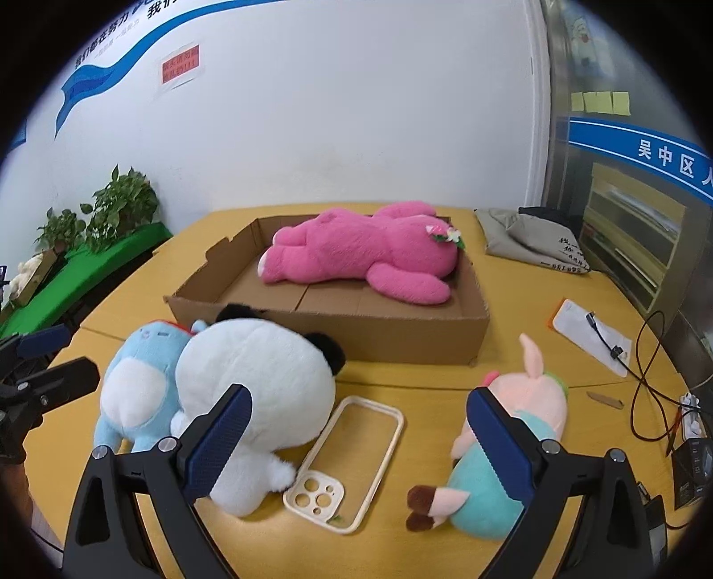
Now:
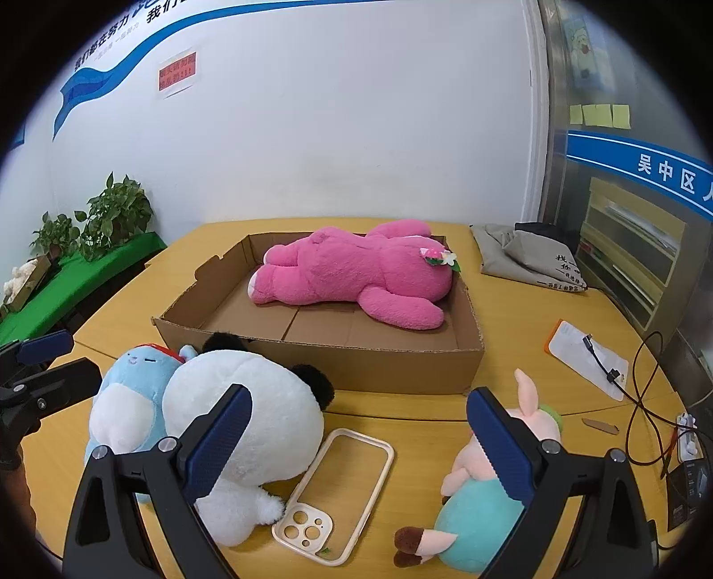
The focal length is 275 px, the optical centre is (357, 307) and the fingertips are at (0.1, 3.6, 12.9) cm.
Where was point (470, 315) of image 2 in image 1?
[476, 288]
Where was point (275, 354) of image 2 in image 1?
[287, 322]
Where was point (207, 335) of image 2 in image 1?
[220, 307]
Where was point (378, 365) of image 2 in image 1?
[387, 333]
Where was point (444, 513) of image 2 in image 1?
[455, 474]
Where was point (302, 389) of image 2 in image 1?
[315, 353]
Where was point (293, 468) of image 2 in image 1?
[305, 433]
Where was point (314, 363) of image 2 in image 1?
[325, 331]
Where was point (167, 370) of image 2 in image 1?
[180, 343]
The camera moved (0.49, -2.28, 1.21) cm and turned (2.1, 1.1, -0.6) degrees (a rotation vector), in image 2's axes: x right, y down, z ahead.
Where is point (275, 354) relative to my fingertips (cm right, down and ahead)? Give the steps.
Same point in image 1: (287, 322)
Lens distortion: too large to triangulate
Estimated depth ≈ 30.9 cm
Right of the camera ≈ -9.6 cm
Down from the camera ≈ 5.5 cm
Offset = (right, down, depth) − fingertips = (-9.6, 5.5, 30.9) − (0.1, 3.6, 12.9) = (-9.7, 1.9, 18.0) cm
Would the fingertips close on that exact spot? no
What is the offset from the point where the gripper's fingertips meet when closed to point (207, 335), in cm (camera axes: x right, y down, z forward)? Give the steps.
Same point in image 1: (220, 307)
Lens distortion: too large to triangulate
Estimated depth ≈ 30.7 cm
Right of the camera ≈ -18.9 cm
Down from the camera ≈ 3.4 cm
Offset = (right, down, depth) − fingertips = (-18.9, 3.4, 30.7) − (0.1, 3.6, 12.9) = (-19.0, -0.2, 17.8) cm
Would the fingertips close on that exact spot? no
